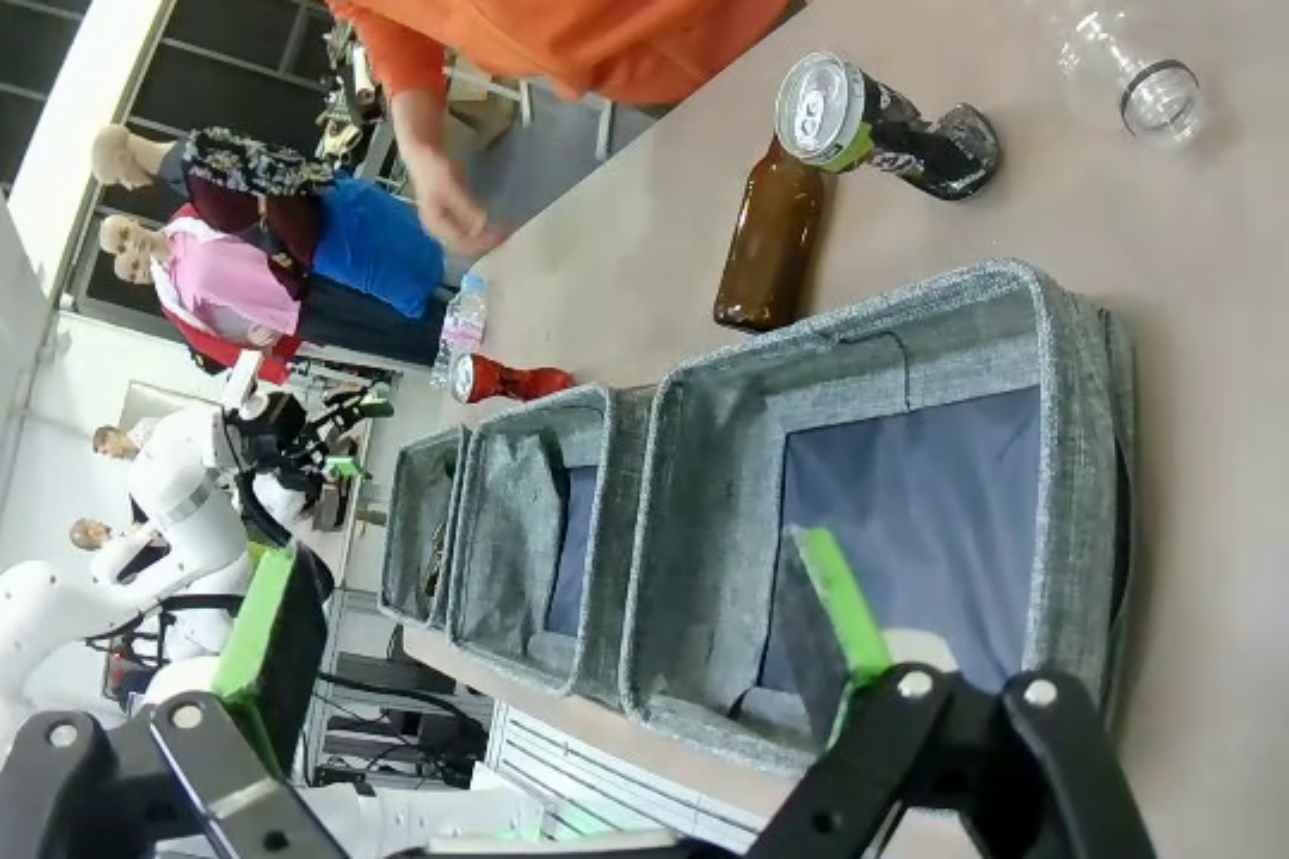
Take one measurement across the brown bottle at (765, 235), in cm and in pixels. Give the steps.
Physical size ≈ 5.4 cm
Endpoints: (736, 228), (813, 248)
Size in the image = √((813 - 736)² + (248 - 228)²) = 80 px
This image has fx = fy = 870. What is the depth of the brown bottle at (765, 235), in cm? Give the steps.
Depth = focal length × physical size / size in the image = 870 × 5.4 / 80 = 58.7 cm
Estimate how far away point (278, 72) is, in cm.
576.9
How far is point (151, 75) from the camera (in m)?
5.394
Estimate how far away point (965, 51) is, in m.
0.466
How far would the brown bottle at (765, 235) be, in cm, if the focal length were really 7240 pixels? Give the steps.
Depth = focal length × physical size / size in the image = 7240 × 5.4 / 80 = 488.7 cm
